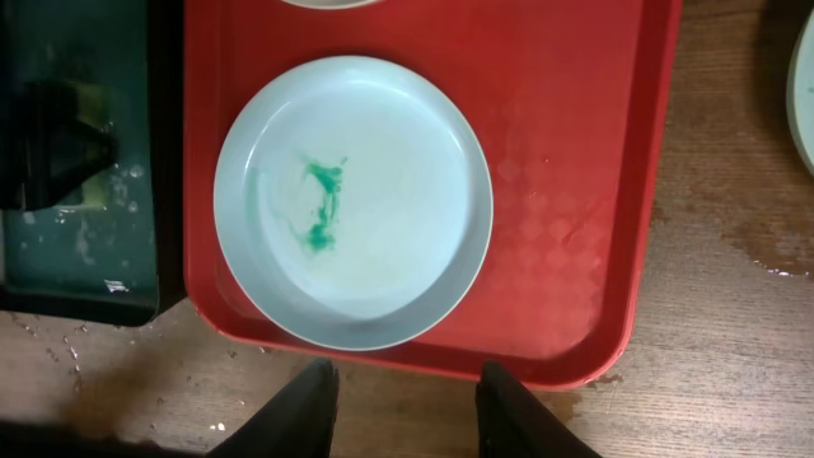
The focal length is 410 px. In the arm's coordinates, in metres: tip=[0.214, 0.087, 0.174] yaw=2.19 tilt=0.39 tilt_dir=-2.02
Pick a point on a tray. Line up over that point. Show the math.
Tray: pixel (550, 68)
Where the gripper would land: (458, 256)
Error right in the picture: about 0.054 m
Error up in the picture: about 0.117 m
Picture right, in the arm's axes = (cos(yaw), sin(yaw)) = (cos(2.19), sin(2.19)) = (-0.580, 0.814)
Picture up, in the arm's axes = (-sin(yaw), cos(yaw)) = (-0.814, -0.580)
Move = error right * picture right + error up * picture up = 0.054 * (-0.580, 0.814) + 0.117 * (-0.814, -0.580) = (-0.127, -0.024) m
Target = tip + move = (0.214, 0.087) + (-0.127, -0.024) = (0.087, 0.063) m
Length of the move = sqrt((-0.127)^2 + (-0.024)^2) = 0.129 m
Lined up to begin with (within 0.02 m)? 0.129 >= 0.02, so no
